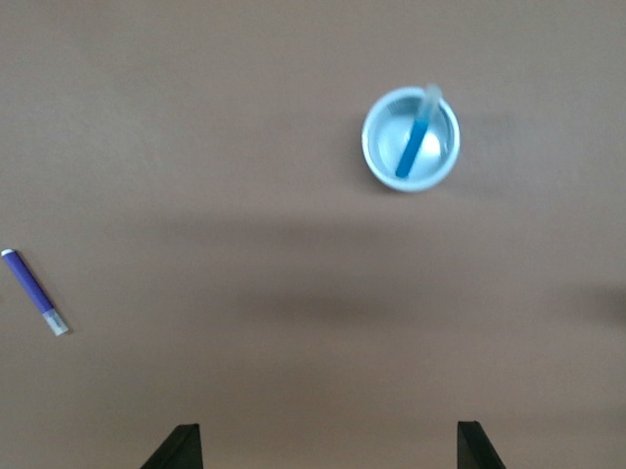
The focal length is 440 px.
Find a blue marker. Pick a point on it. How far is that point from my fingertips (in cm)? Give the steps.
Where the fingertips would meet: pixel (329, 429), depth ≈ 16.4 cm
Blue marker: pixel (12, 258), depth ≈ 57.8 cm
Forward = object depth - fingertip depth = 57.8 - 16.4 = 41.4 cm
Right of the fingertips ≈ -45.3 cm
Down from the fingertips ≈ -7.7 cm
Straight-line distance = √(forward² + right² + down²) = √(41.4² + (-45.3)² + (-7.7)²) = 61.8 cm
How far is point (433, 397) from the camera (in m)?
0.55
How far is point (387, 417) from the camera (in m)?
0.57
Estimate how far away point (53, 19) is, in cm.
51.4
